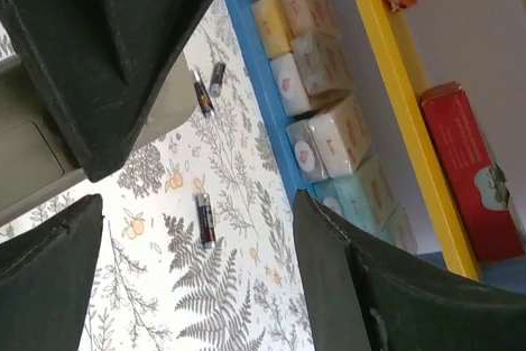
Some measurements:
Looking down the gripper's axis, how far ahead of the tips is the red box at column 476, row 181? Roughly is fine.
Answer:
Approximately 18 centimetres.
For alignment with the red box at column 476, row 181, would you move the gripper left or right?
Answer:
Right.
